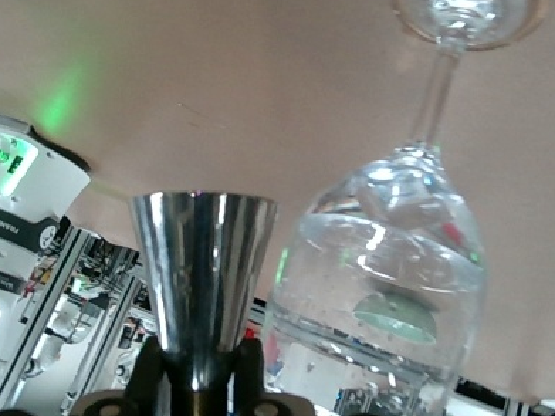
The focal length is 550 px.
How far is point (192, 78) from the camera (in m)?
0.437
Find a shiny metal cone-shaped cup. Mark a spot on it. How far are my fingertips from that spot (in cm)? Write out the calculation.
Where the fingertips would meet: pixel (201, 391), depth ≈ 16.4 cm
Shiny metal cone-shaped cup: pixel (205, 240), depth ≈ 14.1 cm
Ahead = object depth - fingertip depth = 14.1 - 16.4 = -2.3 cm
Right of the fingertips ≈ 0.2 cm
Down from the fingertips ≈ -4.8 cm
Total distance = √(ahead² + right² + down²) = √((-2.3)² + 0.2² + (-4.8)²) = 5.3 cm
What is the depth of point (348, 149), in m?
0.447
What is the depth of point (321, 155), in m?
0.477
